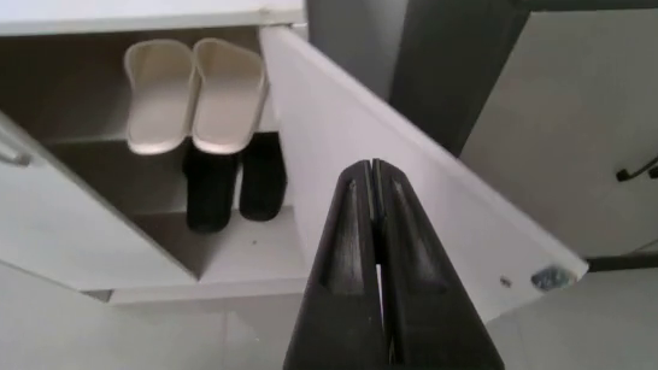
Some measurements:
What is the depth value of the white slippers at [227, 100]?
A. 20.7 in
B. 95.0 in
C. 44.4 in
A. 20.7 in
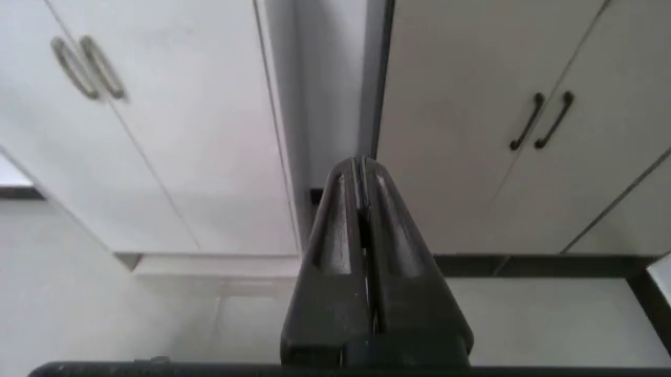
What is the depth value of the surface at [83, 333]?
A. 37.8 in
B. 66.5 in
A. 37.8 in
